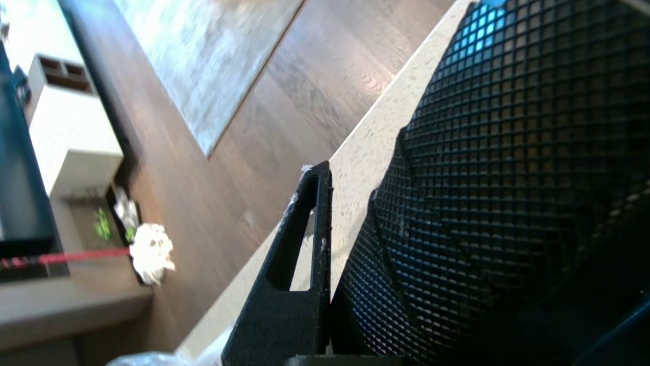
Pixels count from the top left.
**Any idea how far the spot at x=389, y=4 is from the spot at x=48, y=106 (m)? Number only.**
2.3

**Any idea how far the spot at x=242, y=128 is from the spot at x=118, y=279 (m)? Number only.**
1.3

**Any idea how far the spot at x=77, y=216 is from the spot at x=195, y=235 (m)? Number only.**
1.0

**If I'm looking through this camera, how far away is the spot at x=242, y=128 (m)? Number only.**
1.9

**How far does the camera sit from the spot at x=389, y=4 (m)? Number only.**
1.4

